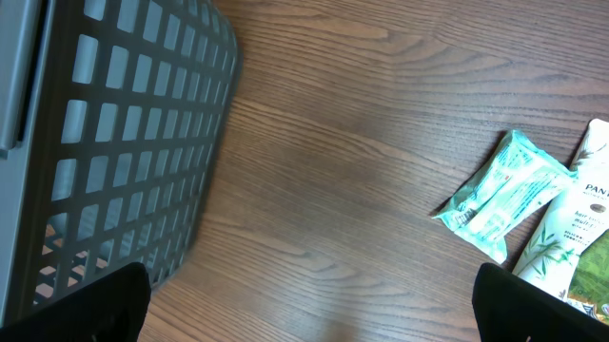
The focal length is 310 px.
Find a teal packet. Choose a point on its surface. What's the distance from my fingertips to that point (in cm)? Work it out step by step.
Where the fingertips would meet: pixel (302, 281), depth ≈ 9.5 cm
Teal packet: pixel (523, 177), depth ≈ 30.4 cm
Forward = object depth - fingertip depth = 30.4 - 9.5 = 20.9 cm
Right of the fingertips ≈ 21.7 cm
Down from the fingertips ≈ -2.9 cm
Straight-line distance = sqrt(forward^2 + right^2 + down^2) = sqrt(20.9^2 + 21.7^2 + (-2.9)^2) = 30.3 cm
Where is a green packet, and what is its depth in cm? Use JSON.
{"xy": [588, 289], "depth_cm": 30.3}
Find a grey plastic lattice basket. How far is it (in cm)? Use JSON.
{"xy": [129, 74], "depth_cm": 20.3}
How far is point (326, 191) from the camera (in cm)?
38.5
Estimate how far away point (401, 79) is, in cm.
34.9
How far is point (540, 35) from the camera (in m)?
0.312
